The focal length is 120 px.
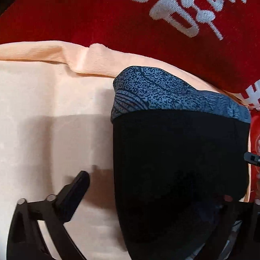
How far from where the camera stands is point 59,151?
0.126 m

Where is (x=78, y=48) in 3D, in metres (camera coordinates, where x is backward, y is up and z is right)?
(-0.130, 0.111, -0.071)

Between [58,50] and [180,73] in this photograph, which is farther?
[180,73]

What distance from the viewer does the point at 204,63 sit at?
16.0cm

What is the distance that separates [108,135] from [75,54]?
0.119m

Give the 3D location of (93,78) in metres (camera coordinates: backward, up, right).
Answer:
(-0.152, 0.070, -0.050)

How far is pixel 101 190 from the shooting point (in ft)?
0.426

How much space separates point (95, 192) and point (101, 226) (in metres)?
0.054

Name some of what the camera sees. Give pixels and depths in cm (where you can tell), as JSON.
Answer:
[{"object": "red blanket", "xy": [118, 24]}, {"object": "peach sheet", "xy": [38, 120], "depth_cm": 11.8}, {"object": "blue patterned waistband", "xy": [158, 94]}, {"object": "pants", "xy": [178, 156]}]

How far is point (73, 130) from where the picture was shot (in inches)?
5.27

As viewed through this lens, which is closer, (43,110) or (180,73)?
(43,110)

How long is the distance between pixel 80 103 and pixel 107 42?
0.094m

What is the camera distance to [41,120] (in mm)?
120

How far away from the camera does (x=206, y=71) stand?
0.598 feet

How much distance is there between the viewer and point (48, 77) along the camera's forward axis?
0.434ft

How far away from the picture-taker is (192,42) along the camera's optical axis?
12.3 centimetres

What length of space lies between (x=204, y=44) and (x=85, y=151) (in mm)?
214
